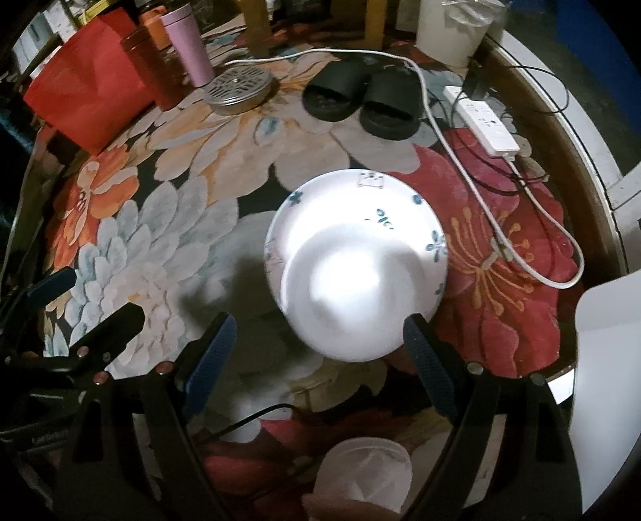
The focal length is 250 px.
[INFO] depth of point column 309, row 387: 24.2 cm
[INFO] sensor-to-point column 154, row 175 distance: 35.3 cm
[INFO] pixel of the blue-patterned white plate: column 333, row 196
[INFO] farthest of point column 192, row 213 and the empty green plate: Can't see any empty green plate
